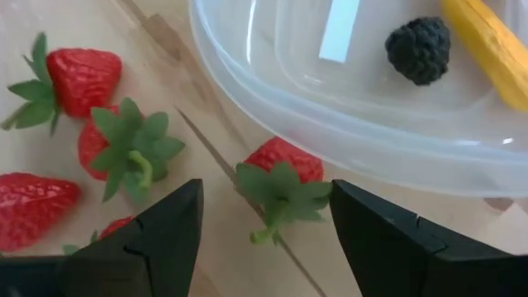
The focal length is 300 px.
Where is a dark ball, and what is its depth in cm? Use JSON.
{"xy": [417, 49], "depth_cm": 11.4}
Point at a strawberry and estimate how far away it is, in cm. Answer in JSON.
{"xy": [280, 171], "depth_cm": 11.4}
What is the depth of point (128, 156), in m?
0.113
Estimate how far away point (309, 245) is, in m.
0.123
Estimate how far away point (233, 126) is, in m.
0.137
